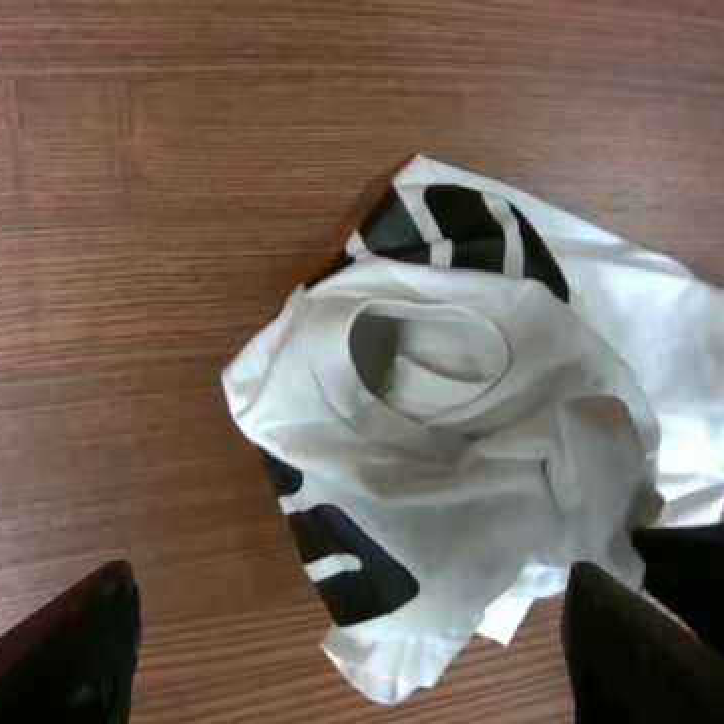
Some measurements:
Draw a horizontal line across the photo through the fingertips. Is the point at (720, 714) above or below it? below
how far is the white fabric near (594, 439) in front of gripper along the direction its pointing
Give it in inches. 4.8 in
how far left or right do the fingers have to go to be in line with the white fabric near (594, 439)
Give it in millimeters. right: 83 mm
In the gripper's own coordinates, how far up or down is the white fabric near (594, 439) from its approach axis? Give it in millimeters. down: 52 mm
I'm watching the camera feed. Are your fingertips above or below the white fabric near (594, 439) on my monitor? below
